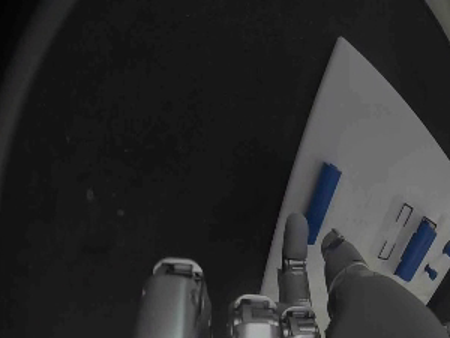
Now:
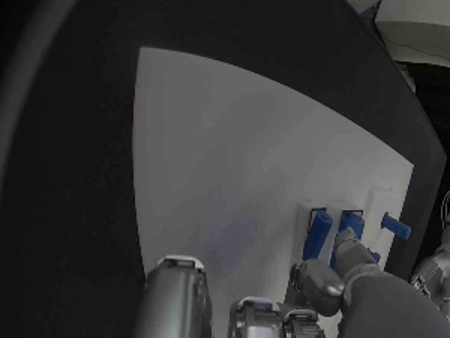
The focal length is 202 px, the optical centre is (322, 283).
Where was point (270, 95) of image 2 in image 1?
[401, 108]
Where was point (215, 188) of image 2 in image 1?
[353, 150]
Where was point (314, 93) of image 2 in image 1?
[425, 120]
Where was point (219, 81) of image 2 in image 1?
[376, 83]
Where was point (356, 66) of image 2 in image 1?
out of view
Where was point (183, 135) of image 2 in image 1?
[348, 104]
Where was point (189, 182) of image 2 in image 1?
[341, 136]
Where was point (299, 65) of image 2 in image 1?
[421, 96]
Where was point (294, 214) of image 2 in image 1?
[391, 200]
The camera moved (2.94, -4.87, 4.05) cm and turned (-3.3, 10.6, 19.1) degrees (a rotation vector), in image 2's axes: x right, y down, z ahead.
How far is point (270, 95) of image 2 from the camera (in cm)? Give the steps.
Match in image 1: (401, 108)
Lens distortion: too large to triangulate
Depth by eye ≈ 10.3 cm
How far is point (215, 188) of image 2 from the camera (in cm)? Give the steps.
Match in image 1: (353, 150)
Lens distortion: too large to triangulate
Depth by eye ≈ 10.1 cm
